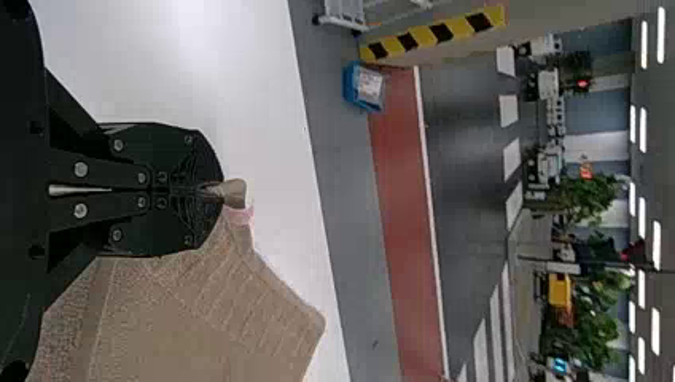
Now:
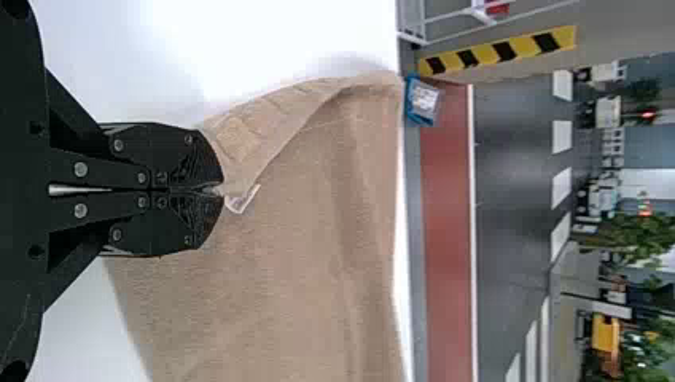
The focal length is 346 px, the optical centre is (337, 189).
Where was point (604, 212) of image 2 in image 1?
[551, 178]
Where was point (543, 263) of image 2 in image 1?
[501, 232]
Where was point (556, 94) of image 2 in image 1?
[500, 70]
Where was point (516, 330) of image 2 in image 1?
[480, 295]
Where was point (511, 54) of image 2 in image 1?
[449, 35]
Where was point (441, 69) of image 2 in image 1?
[384, 53]
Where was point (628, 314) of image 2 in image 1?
[577, 270]
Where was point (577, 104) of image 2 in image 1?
[521, 78]
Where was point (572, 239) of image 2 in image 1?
[525, 207]
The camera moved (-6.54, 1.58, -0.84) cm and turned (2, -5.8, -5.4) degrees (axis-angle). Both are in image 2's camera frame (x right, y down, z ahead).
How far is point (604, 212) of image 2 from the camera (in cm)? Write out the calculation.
In image 1: (551, 178)
Lens distortion: small
With the camera's turn undone = (551, 178) rotated by (-2, 5.8, 5.4) degrees = (602, 213)
Shift in x = 602 - 604 = -2 px, too small to triangulate
Depth ≈ 784.6 cm
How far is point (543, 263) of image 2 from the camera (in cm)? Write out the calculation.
In image 1: (501, 232)
Lens distortion: small
With the camera's turn undone = (501, 232) rotated by (-2, 5.8, 5.4) degrees = (542, 265)
Shift in y = 265 - 263 = 2 px, too small to triangulate
Depth ≈ 527.9 cm
